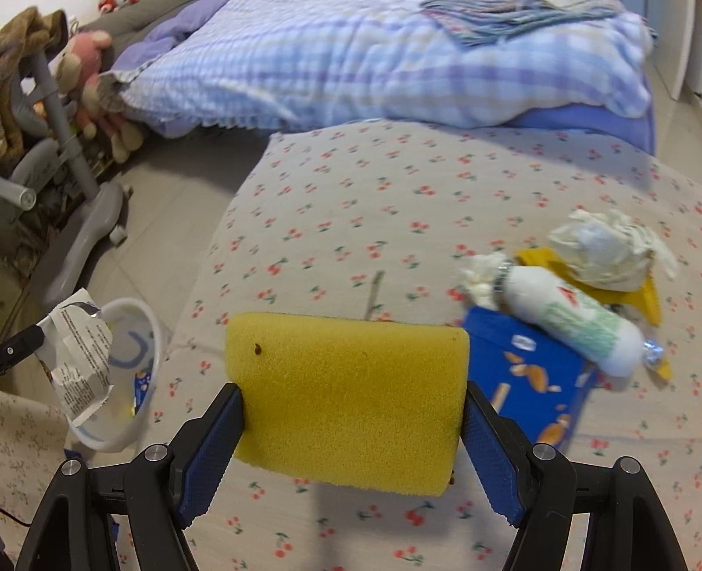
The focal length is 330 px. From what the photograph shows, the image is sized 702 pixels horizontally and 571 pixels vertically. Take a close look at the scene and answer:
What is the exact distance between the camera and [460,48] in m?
0.264

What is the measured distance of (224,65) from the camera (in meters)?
0.530

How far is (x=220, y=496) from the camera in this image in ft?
0.614

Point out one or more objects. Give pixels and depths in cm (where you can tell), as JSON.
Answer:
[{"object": "blue box", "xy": [535, 374], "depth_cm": 17.0}, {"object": "white bottle", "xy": [575, 321], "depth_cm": 16.3}, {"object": "yellow wrapper", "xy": [650, 294]}, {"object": "yellow sponge", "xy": [347, 395], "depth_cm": 8.7}]

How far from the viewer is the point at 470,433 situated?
0.262 feet

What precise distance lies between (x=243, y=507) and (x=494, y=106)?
0.417 m

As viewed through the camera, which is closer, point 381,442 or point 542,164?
point 381,442

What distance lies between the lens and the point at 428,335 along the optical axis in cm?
8.7

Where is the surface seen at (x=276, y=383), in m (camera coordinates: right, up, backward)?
(-0.022, -0.025, -0.091)

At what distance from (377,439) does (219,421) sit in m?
0.043

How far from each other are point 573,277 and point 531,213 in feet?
0.286

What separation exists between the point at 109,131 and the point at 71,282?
780 mm

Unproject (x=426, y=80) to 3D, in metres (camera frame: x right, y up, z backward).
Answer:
(0.079, 0.234, -0.294)

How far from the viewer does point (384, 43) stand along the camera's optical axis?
34.2cm

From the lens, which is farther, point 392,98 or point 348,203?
point 392,98

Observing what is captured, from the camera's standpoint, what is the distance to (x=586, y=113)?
248mm

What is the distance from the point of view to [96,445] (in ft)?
0.783

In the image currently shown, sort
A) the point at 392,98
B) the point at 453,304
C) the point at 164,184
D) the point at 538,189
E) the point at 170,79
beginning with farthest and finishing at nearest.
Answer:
the point at 164,184 > the point at 170,79 > the point at 392,98 > the point at 538,189 > the point at 453,304
